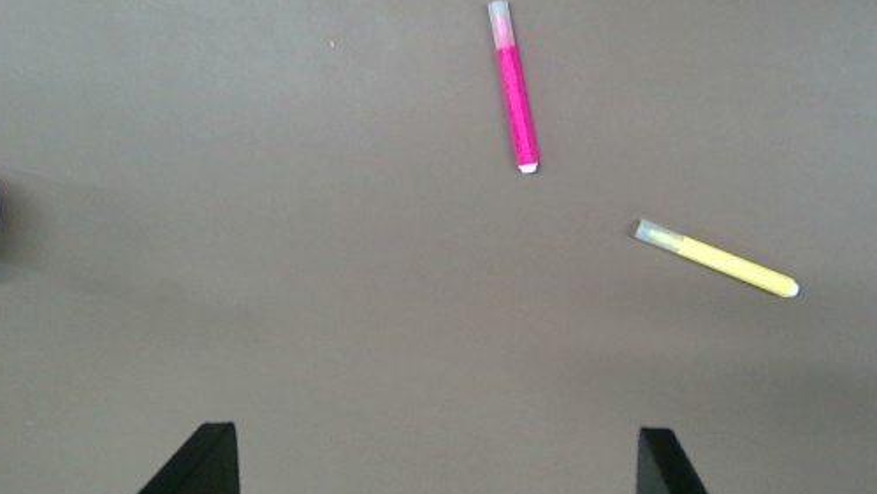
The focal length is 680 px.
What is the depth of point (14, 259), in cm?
58.0
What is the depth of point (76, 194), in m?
0.570
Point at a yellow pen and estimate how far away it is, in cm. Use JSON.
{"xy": [649, 232], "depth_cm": 53.3}
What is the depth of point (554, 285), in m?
0.548
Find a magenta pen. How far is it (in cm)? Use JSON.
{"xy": [515, 97], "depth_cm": 52.6}
